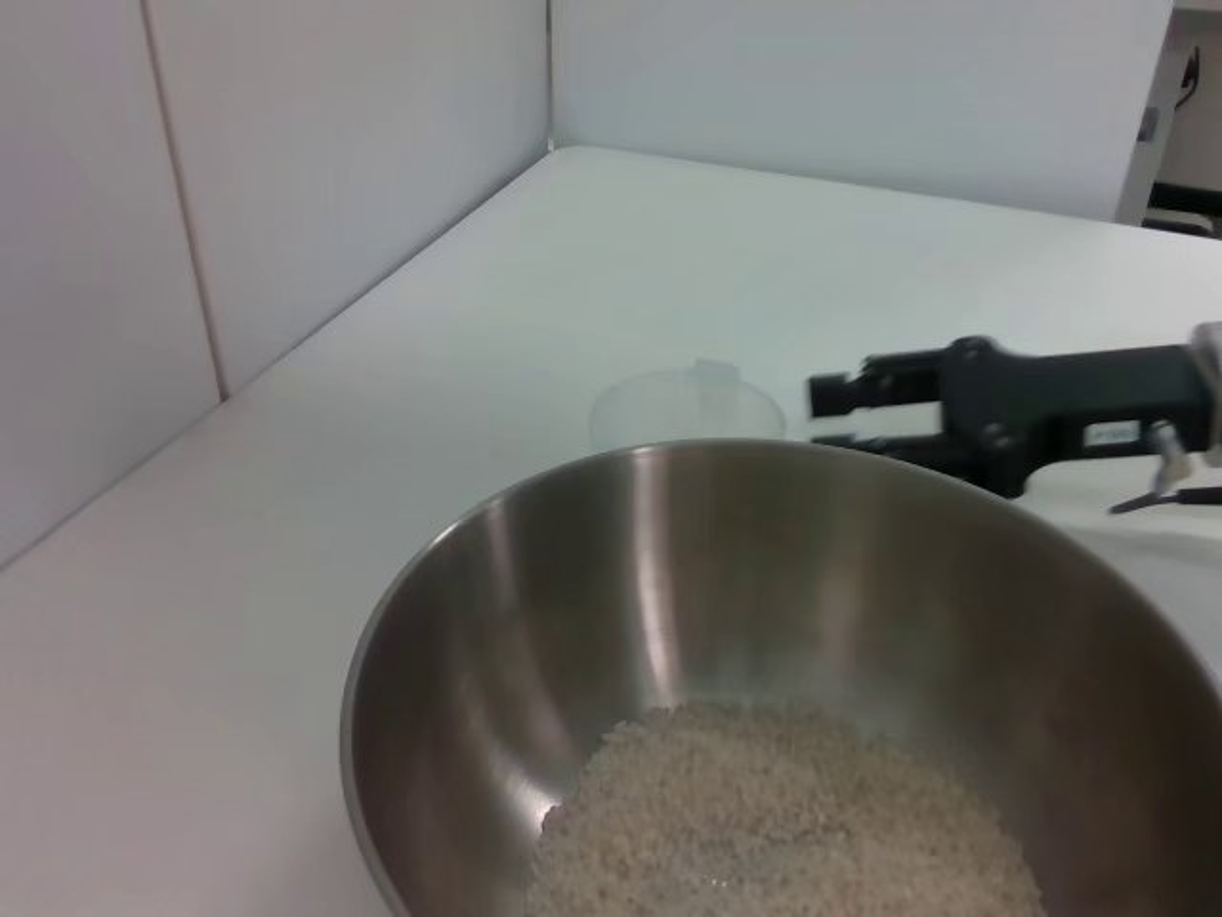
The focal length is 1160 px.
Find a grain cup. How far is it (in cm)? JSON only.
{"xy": [688, 407], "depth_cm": 57.0}
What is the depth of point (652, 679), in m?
0.391
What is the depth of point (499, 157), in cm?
79.4
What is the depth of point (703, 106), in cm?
81.5
